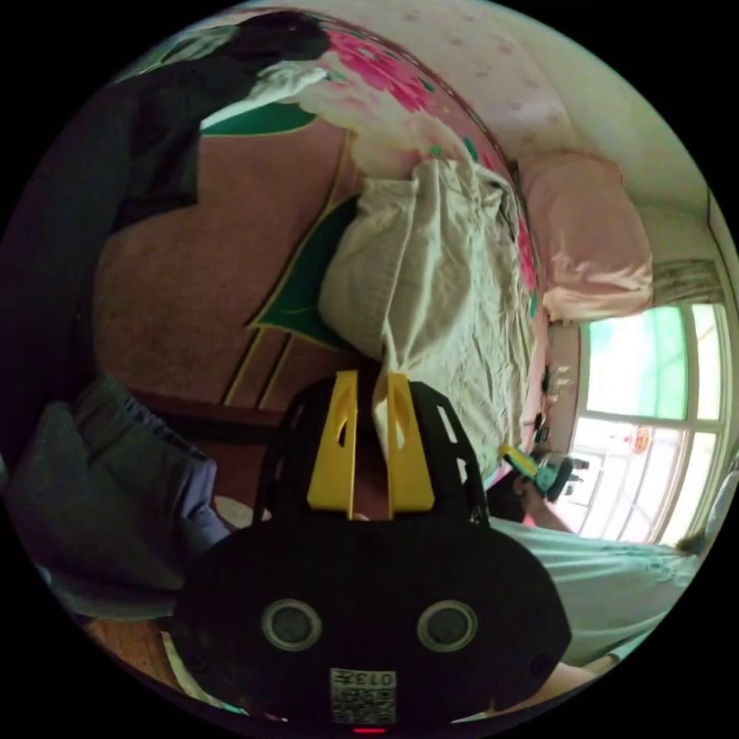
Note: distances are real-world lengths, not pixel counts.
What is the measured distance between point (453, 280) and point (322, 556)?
0.269 meters

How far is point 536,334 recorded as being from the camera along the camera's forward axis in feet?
2.578

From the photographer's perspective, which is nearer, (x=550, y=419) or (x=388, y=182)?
(x=388, y=182)

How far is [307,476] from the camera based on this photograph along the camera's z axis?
0.223 feet

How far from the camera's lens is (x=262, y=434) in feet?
0.443

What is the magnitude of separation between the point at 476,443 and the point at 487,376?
124mm

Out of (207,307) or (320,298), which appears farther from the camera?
(320,298)

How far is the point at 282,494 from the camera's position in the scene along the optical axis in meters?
0.061

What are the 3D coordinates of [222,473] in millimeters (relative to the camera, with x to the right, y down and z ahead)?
(-101, 65, 117)

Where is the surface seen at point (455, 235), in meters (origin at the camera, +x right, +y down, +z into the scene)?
(0.115, -0.194, 0.250)

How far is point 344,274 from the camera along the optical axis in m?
0.146

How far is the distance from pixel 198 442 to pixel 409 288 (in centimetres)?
20.4

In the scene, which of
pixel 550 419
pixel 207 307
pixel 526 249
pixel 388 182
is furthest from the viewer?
pixel 550 419

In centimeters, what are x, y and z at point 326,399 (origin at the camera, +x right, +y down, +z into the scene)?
(-2.1, 1.0, 9.9)

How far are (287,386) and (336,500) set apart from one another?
10.2 cm

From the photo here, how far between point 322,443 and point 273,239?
145mm

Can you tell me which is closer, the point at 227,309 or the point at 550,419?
the point at 227,309

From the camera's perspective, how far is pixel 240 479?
0.124m

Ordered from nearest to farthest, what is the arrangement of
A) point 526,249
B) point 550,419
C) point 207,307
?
point 207,307 < point 526,249 < point 550,419

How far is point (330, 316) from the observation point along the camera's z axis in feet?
0.511

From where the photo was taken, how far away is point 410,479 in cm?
6.8

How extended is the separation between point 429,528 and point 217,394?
5.27 inches

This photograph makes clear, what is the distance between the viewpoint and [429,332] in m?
0.208
